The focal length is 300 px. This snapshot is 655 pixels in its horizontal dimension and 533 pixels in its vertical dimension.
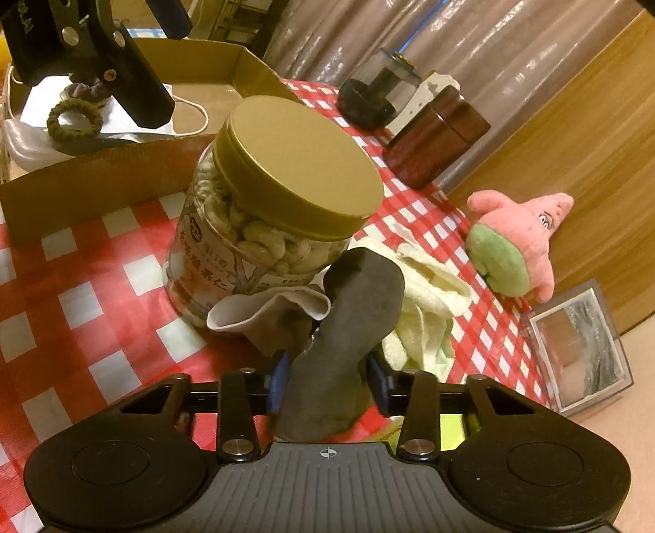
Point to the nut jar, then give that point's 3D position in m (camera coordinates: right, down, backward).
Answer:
(270, 220), at (-0.024, -0.019, -0.127)

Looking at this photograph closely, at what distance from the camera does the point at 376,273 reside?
147 mm

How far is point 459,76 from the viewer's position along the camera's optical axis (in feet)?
3.810

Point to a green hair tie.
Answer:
[74,121]

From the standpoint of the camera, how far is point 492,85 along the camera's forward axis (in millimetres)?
1115

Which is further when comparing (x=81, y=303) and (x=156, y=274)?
(x=156, y=274)

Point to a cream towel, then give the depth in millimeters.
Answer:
[423,311], 245 millimeters

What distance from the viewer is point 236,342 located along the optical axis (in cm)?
19.8

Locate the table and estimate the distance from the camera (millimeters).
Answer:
(81,303), 148 millimeters

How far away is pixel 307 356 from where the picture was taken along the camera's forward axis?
134 millimetres

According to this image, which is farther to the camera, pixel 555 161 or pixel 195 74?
pixel 555 161

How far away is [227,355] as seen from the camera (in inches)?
7.40

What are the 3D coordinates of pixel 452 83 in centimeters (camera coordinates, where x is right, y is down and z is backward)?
(46.6, -69.4, -94.9)

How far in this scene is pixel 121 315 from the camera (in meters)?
0.162

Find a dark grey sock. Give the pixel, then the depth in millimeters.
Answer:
(349, 328), 130 millimeters

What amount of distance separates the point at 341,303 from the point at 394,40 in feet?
5.412

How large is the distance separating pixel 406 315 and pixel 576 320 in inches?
16.46

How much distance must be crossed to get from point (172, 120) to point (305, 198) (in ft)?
0.853

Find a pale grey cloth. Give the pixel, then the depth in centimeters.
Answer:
(262, 311), 14.9 centimeters

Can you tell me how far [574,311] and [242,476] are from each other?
1.956 ft

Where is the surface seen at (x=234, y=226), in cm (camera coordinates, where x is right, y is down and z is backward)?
(-4.1, -1.8, -13.3)

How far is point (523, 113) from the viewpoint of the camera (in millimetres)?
1054

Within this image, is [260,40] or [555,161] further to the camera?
[260,40]
